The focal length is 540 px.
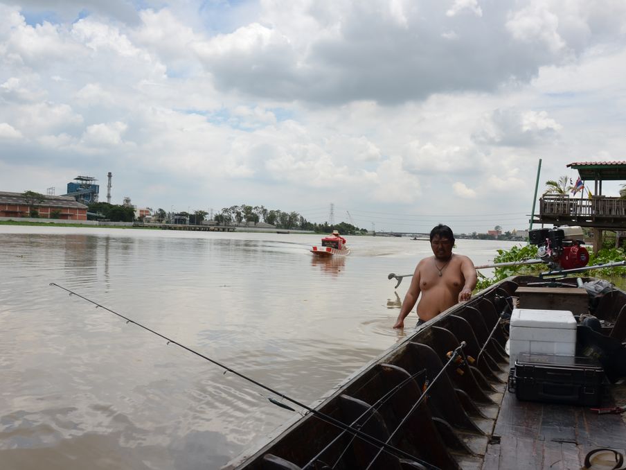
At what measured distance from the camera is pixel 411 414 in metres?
3.24

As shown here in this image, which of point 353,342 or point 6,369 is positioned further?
point 353,342

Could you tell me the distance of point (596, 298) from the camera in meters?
8.37

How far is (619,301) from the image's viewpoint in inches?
302

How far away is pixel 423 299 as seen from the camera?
659cm

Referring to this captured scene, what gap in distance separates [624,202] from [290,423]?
2314 cm

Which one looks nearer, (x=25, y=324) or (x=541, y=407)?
(x=541, y=407)

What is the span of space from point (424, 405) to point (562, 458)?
0.93 meters

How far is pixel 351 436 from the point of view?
2.85 meters

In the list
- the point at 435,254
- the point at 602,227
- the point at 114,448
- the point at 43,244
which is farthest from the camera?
the point at 43,244

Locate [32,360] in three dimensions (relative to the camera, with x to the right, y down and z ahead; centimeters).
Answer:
(-389, 174, 748)

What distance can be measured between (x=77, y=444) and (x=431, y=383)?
11.3 ft

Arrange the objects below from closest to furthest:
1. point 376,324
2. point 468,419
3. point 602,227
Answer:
point 468,419 → point 376,324 → point 602,227

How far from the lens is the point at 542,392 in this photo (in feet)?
13.8

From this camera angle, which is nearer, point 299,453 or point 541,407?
point 299,453

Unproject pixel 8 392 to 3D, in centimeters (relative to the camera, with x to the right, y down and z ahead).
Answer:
(-348, 180, 618)

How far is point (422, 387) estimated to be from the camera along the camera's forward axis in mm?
3958

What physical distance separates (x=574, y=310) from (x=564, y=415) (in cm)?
368

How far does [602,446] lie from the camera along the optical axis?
356cm

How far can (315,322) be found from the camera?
11313mm

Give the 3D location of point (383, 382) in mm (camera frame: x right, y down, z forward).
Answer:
(440, 921, 3389)

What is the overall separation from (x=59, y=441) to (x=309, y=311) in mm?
8087

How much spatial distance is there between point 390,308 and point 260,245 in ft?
143
